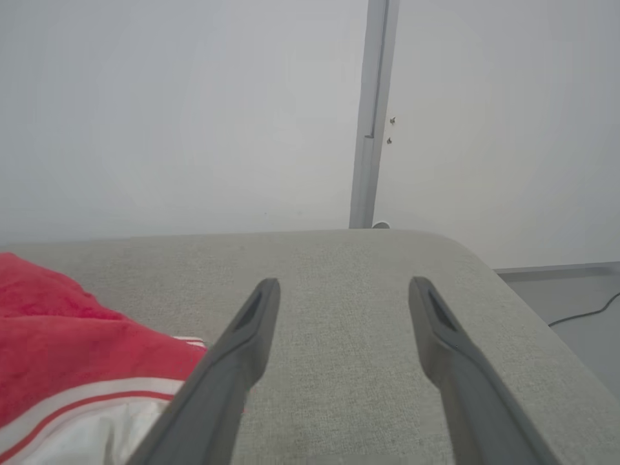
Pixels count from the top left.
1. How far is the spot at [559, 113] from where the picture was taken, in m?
approximately 0.620 m
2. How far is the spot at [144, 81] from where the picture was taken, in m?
approximately 0.469 m
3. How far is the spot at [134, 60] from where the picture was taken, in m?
approximately 0.454 m
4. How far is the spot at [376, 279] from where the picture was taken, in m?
approximately 0.360 m
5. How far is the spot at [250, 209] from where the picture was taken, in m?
approximately 0.599 m
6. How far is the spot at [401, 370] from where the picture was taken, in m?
approximately 0.253 m
